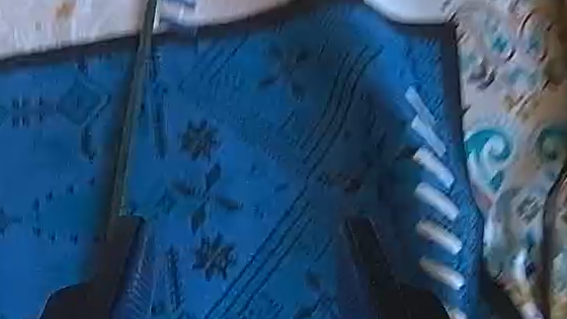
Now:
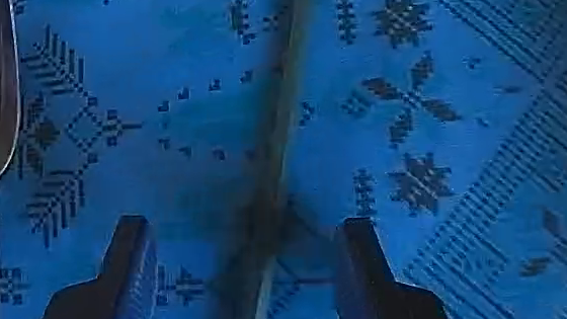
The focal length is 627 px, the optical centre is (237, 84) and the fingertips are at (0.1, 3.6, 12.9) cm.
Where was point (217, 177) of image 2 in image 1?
[73, 255]
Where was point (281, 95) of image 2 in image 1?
[114, 197]
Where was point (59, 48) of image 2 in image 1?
out of view
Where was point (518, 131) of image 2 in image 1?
[286, 217]
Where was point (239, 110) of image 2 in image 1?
[86, 207]
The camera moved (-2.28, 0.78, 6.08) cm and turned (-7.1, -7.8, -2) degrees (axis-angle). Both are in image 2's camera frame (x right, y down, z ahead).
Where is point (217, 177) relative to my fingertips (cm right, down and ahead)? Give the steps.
In image 1: (73, 255)
Lens distortion: too large to triangulate
Depth by eye ≈ 13.9 cm
Right of the camera = (x − centre x) × depth ÷ focal length = (217 − 237) × 13.9 ÷ 627 = -0.4 cm
Down from the camera = (y − centre y) × depth ÷ focal length = (177 − 84) × 13.9 ÷ 627 = 2.1 cm
Offset = (right, down, depth) − fingertips = (-0.4, 2.1, 13.9) − (0.1, 3.6, 12.9) = (-0.5, -1.5, 1.0) cm
Would the fingertips close on that exact spot? maybe
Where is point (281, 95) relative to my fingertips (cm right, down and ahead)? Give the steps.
In image 1: (114, 197)
Lens distortion: small
With the camera's turn undone = (114, 197) rotated by (7.1, 7.8, 2) degrees = (200, 114)
Parallax in x = 200 − 281 = -81 px
Pixels from centre = 200 − 237 = -37 px
Depth = (focal length × move right − pixels from centre × move ahead) ÷ parallax = (627 × (-2.28) − (-37) × 6.08) ÷ (-81) = (-1429.56 − (-224.96)) ÷ (-81) = -1204.6 ÷ (-81) = 14.9 cm
Right of the camera = (x − centre x) × depth ÷ focal length = (281 − 237) × 14.9 ÷ 627 = 1.0 cm
Down from the camera = (y − centre y) × depth ÷ focal length = (95 − 84) × 14.9 ÷ 627 = 0.3 cm
Offset = (right, down, depth) − fingertips = (1.0, 0.3, 14.9) − (0.1, 3.6, 12.9) = (0.9, -3.3, 2.0) cm
Would the fingertips close on that exact spot? no
